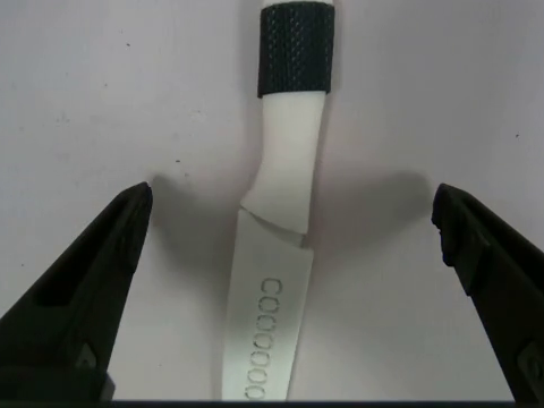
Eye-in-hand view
Distance of the spot at x=10, y=357 from the lens?
[1] 13.2 centimeters
[2] 6.2 centimeters
[3] 2.9 centimeters
Answer:
[2]
Distance of the spot at x=19, y=348 from the lens?
[1] 2.5 centimeters
[2] 6.3 centimeters
[3] 4.0 centimeters
[4] 10.0 centimeters
Answer:
[2]
Distance of the spot at x=279, y=170 from the lens?
[1] 12.3 centimeters
[2] 25.2 centimeters
Answer:
[1]
Distance of the knife @ x=288, y=227 from the lens?
[1] 12.9 centimeters
[2] 19.2 centimeters
Answer:
[1]
Distance of the spot at x=452, y=126 from the lens?
[1] 13.3 centimeters
[2] 9.3 centimeters
Answer:
[1]
